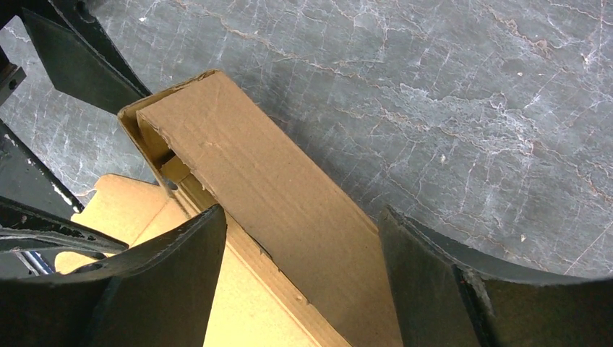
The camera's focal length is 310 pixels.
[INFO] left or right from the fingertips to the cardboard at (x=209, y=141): Left.
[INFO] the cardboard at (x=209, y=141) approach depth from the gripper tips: 0.023 m.
